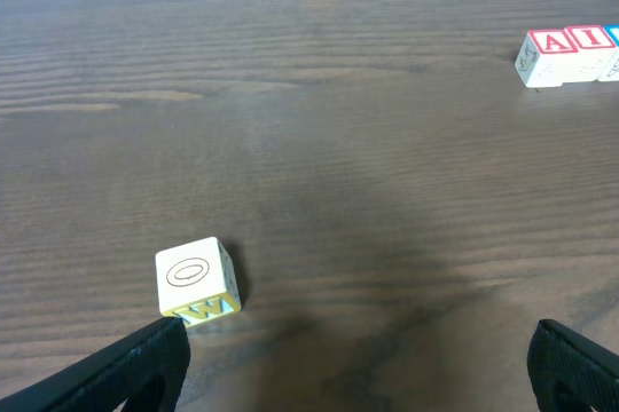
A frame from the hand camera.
Pick the farther one: the pale wooden cube seen at (548, 55) or the block seen at (196, 276). the pale wooden cube
Can the hand, opened 3 inches, get around the pale wooden cube seen at (548, 55)? yep
